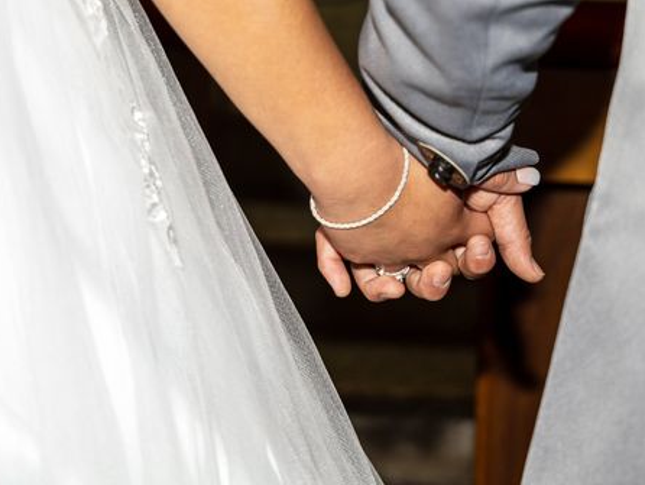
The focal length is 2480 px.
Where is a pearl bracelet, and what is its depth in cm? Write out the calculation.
Position in the image: (373, 214)
Edge pixels: (324, 228), (409, 171)
Span in pixels = sqrt((409 - 324)**2 + (228 - 171)**2) = 102 px
Physical span ~ 6.0 cm
Distance = focal length * physical span / span in pixels = 2480 * 6.0 / 102 = 145.9 cm
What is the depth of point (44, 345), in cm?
128.6
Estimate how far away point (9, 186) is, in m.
1.312
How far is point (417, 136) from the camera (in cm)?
136.3
